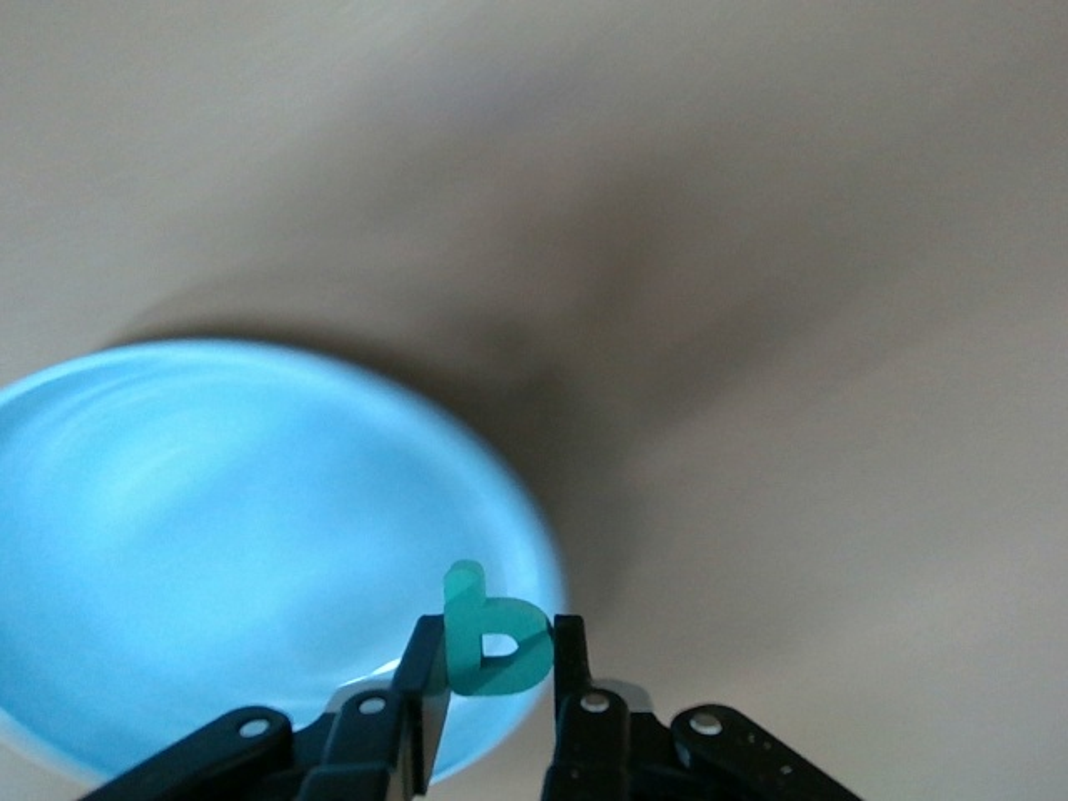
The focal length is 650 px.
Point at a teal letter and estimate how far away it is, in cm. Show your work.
Pixel: (473, 616)
Endpoints: (446, 628), (548, 628)
Size in the image = 548 - 446 = 102 px
Real size ≈ 2.3 cm
Depth = focal length × real size / size in the image = 650 × 2.3 / 102 = 14.7 cm
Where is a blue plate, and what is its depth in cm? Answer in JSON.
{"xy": [236, 518], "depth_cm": 21.0}
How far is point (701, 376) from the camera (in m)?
0.206
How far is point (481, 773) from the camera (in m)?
0.284
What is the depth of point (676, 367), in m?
0.204
